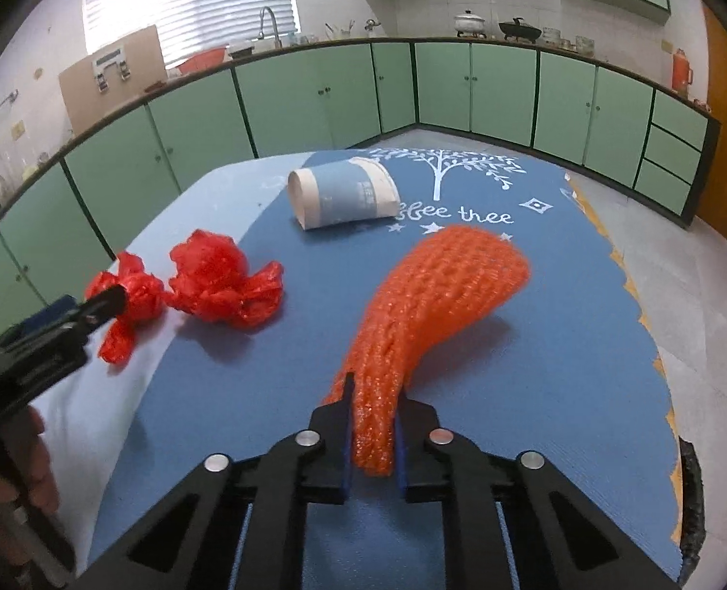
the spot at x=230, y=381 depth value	15.1cm
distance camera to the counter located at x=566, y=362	13.1cm
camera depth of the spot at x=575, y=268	17.7cm
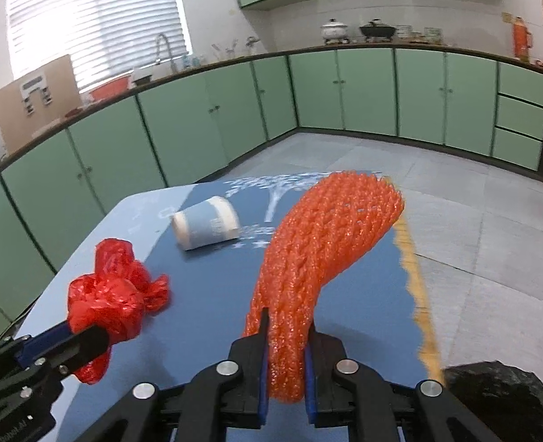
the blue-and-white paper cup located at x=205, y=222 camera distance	33.1cm
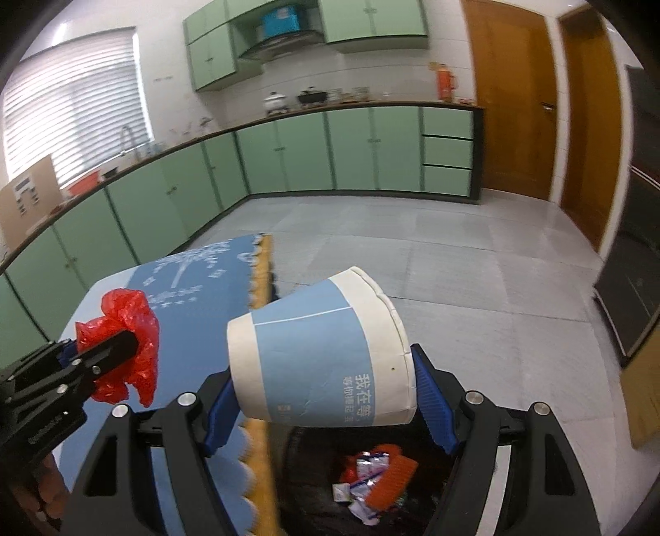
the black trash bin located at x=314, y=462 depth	39.2cm
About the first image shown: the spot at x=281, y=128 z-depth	135.5cm
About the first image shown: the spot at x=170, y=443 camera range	12.4cm
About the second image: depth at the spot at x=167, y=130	151.6cm
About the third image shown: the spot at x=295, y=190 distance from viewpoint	221.5cm
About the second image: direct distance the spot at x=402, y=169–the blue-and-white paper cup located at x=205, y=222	152.3cm
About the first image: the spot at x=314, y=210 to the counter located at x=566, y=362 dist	19.6cm
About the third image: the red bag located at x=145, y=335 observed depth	13.8cm
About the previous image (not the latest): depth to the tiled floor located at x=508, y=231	91.1cm
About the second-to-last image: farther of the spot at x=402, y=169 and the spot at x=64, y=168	the spot at x=402, y=169
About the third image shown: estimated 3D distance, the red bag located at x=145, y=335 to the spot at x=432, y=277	115.4cm
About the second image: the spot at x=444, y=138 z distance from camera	159.7cm
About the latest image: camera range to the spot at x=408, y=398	9.4cm
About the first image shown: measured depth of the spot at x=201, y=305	15.0cm
